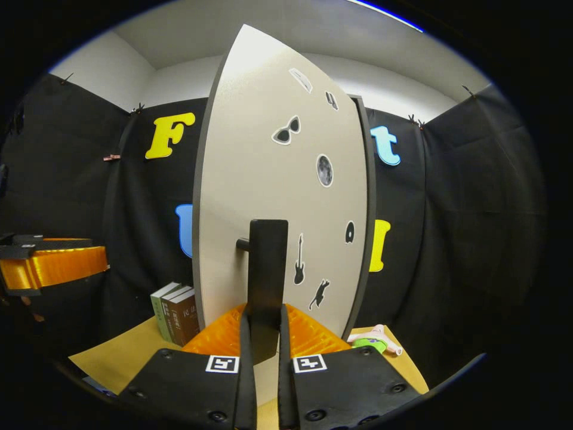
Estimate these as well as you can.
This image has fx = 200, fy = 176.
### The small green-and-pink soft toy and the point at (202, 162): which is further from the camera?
small green-and-pink soft toy

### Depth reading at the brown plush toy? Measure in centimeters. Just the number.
Not in view

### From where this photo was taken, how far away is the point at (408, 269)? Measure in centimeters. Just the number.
95.4

